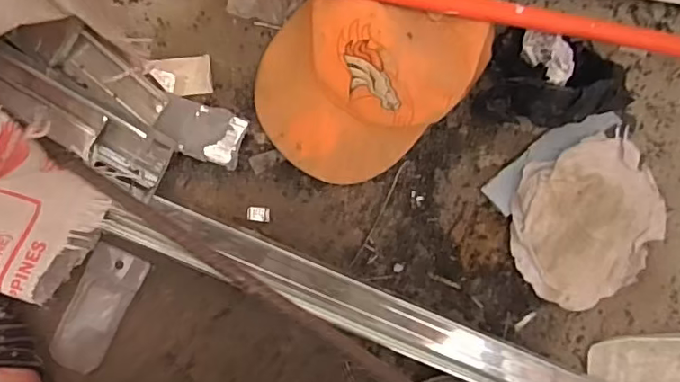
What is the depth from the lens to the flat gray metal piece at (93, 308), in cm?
54.0
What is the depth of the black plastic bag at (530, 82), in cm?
54.6
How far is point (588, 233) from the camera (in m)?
0.573
